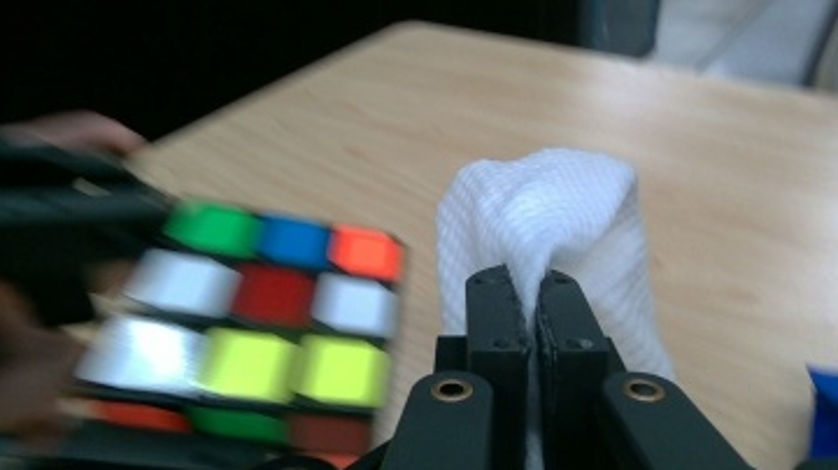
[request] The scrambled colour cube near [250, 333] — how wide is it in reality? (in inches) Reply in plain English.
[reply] The real width of the scrambled colour cube near [250, 333] is roughly 2.2 in.
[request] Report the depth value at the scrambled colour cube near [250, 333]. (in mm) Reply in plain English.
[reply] Measured from the camera, the scrambled colour cube near [250, 333] is 106 mm away.
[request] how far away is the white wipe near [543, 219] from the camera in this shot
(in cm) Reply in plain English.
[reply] The distance from the camera to the white wipe near [543, 219] is 11.5 cm.
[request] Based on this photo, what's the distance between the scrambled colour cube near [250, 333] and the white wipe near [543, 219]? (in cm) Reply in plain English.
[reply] Straight-line distance, the scrambled colour cube near [250, 333] to the white wipe near [543, 219]: 6.8 cm.
